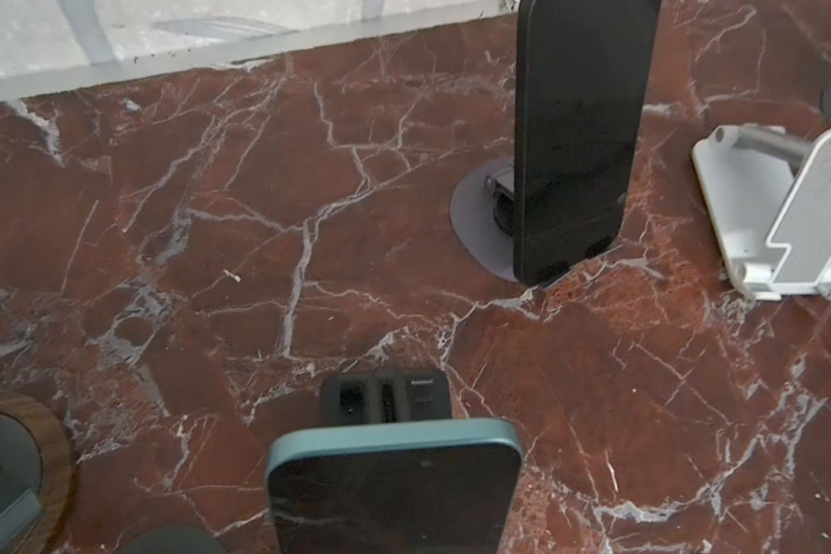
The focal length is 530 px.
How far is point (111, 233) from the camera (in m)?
0.319
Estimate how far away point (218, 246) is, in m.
0.321
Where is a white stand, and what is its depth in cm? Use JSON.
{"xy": [783, 221], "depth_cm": 29.7}
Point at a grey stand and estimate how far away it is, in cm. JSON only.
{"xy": [473, 204], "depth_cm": 34.5}
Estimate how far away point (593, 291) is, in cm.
32.9
